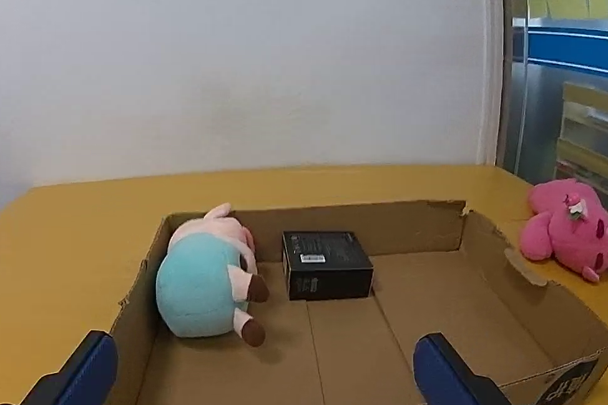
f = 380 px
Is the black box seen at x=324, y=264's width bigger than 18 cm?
no
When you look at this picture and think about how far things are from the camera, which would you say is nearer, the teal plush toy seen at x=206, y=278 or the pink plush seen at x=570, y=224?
the teal plush toy
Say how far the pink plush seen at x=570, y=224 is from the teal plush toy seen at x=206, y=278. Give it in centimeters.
~54 cm
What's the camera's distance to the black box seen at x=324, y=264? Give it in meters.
~0.44 m
